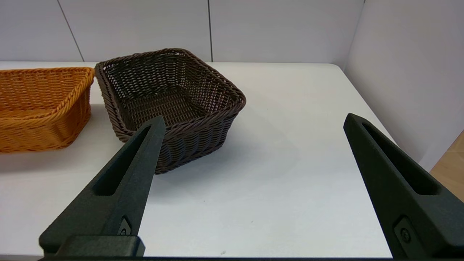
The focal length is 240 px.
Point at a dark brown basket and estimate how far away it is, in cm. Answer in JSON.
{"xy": [160, 82], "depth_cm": 53.5}
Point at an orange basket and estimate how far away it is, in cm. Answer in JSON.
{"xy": [44, 93], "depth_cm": 49.5}
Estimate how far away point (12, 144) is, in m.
0.39
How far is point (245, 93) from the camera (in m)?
0.57
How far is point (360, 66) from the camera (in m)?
0.64
